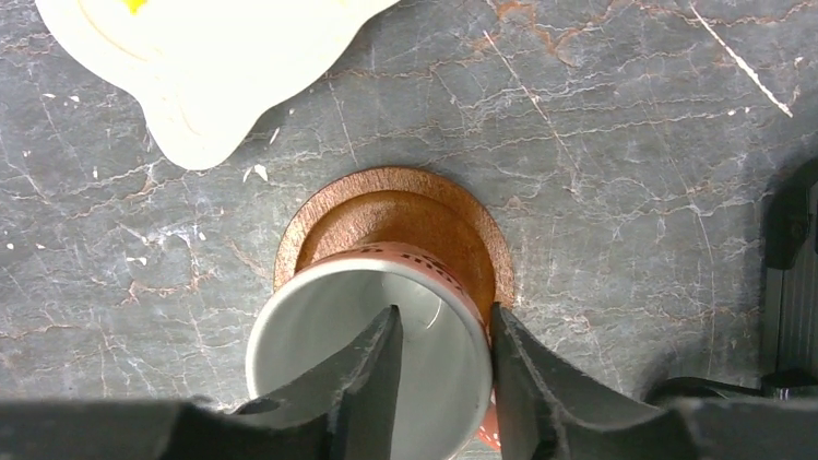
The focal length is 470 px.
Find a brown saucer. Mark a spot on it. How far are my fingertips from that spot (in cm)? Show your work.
Where the fingertips would meet: pixel (445, 317), depth ≈ 15.0 cm
Brown saucer: pixel (393, 204), depth ≈ 20.6 cm
Ahead = object depth - fingertip depth = 20.6 - 15.0 = 5.6 cm
Right of the fingertips ≈ -2.3 cm
Down from the fingertips ≈ -4.2 cm
Total distance = √(ahead² + right² + down²) = √(5.6² + (-2.3)² + (-4.2)²) = 7.4 cm
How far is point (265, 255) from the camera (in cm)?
22.2
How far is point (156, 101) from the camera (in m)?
0.187
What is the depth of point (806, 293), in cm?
19.2
